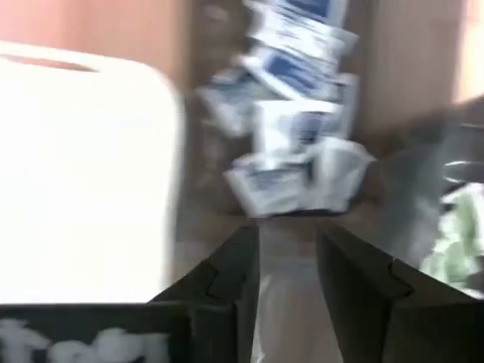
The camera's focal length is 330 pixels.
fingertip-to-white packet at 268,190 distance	4.7 in
